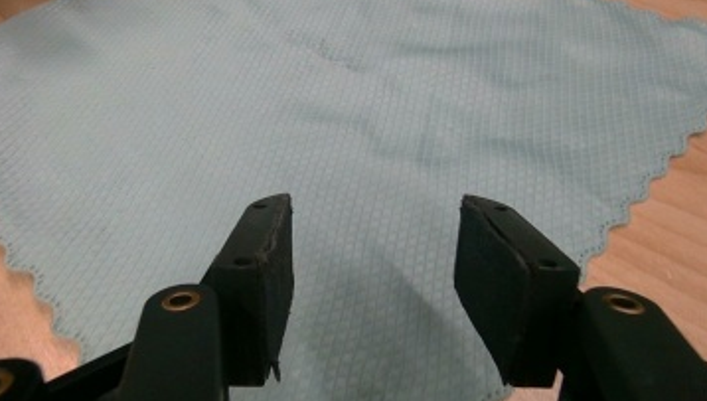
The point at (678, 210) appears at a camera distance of 14 cm.
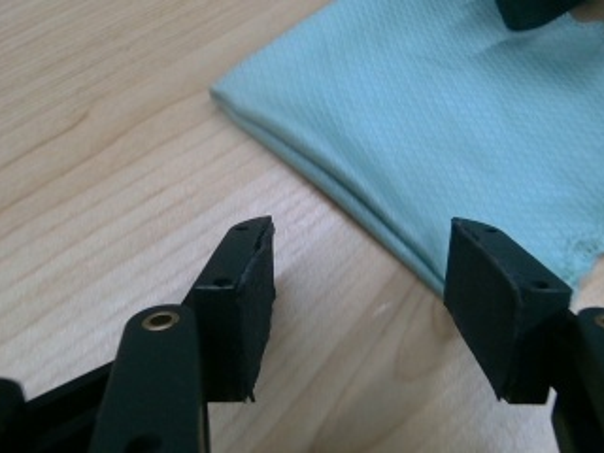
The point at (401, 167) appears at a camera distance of 13 cm.
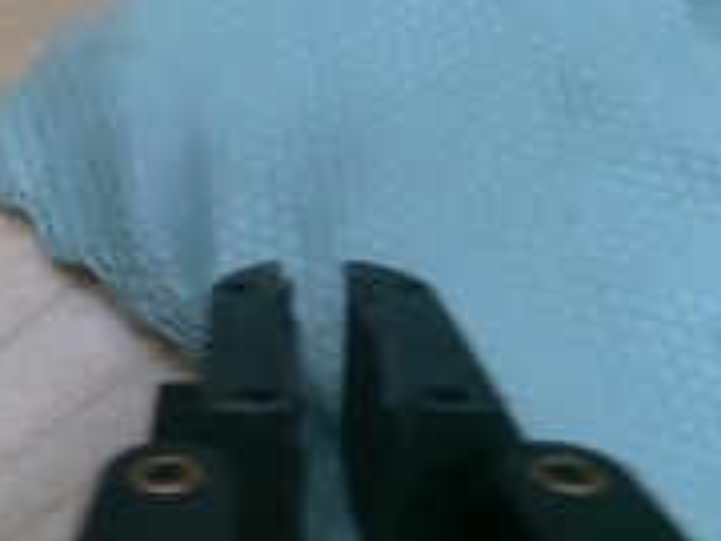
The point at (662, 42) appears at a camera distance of 14 cm.
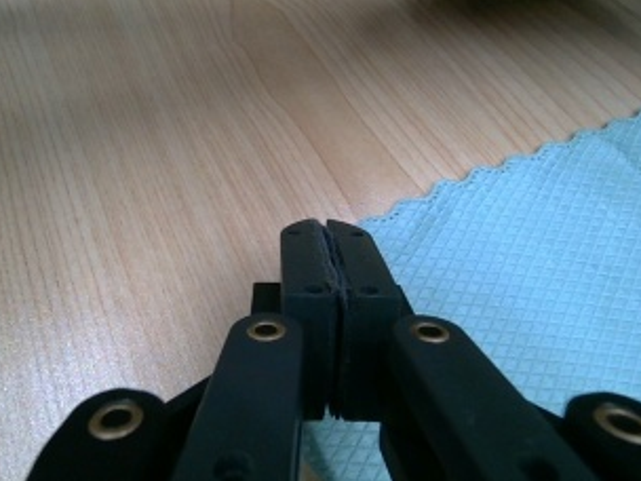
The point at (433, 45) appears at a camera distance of 17 cm.
